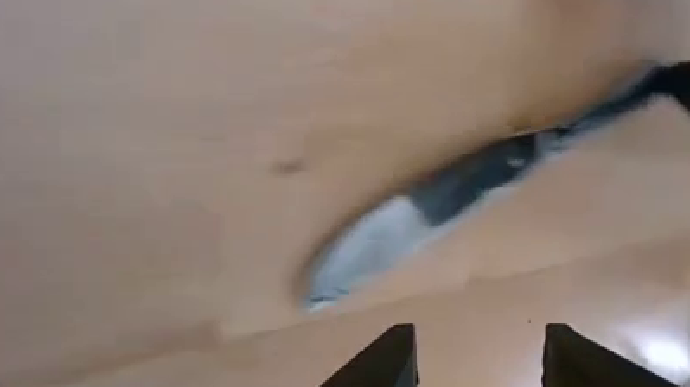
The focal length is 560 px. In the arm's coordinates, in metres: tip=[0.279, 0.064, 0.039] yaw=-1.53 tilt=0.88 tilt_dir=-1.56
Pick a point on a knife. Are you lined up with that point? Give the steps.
Knife: at (414, 218)
Where the gripper would land if lowered straight down: (319, 287)
Gap right in the picture: about 0.035 m
Gap up in the picture: about 0.010 m
Picture right, in the arm's axes = (cos(yaw), sin(yaw)) = (cos(-1.53), sin(-1.53)) = (0.041, -0.999)
Picture up, in the arm's axes = (-sin(yaw), cos(yaw)) = (0.999, 0.041)
Move = gap right * picture right + gap up * picture up = 0.035 * (0.041, -0.999) + 0.010 * (0.999, 0.041) = (0.011, -0.035) m
Target = tip + move = (0.279, 0.064) + (0.011, -0.035) = (0.290, 0.029) m
Length of the move = sqrt(0.011^2 + (-0.035)^2) = 0.037 m
Lined up (within 0.02 m)? 0.037 >= 0.02, so no
